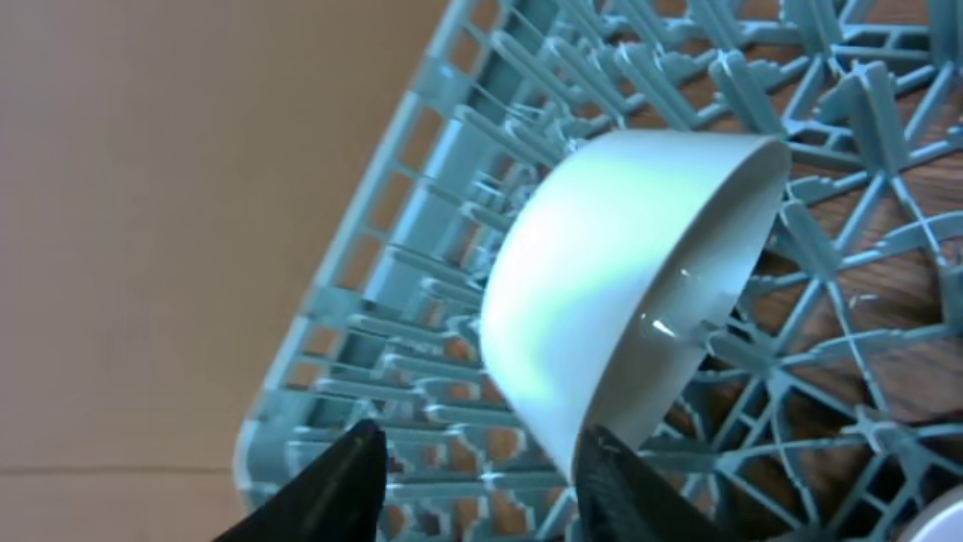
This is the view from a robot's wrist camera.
Give me the in-plane correction for aiming the gripper at the small white dish seen at x=637, y=238. I need it in millimeters.
right 36 mm, up 30 mm
How far forward is the dish rack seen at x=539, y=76, measured from the fingertips along where the gripper points (millimeters)?
299 mm
Q: in the gripper frame, how should the end effector translate to align with the dish rack (millimeters)?
right 40 mm, up 45 mm
How much farther forward along the approach axis is the small white dish seen at x=637, y=238 than the fingertips (millimeters)?
34 mm
